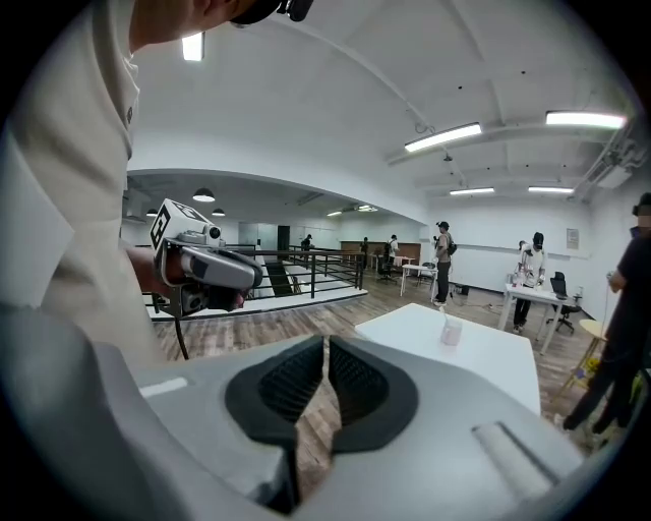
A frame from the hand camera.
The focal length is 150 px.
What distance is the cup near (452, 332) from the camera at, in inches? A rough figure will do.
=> 20in or so.
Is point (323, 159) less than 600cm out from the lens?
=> Yes.
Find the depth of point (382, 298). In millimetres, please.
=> I'd say 3369mm.
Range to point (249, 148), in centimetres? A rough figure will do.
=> I'd say 193cm.
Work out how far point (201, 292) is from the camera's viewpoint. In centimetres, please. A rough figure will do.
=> It's 19cm away.
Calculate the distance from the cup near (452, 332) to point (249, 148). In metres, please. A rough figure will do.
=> The distance is about 3.02m.
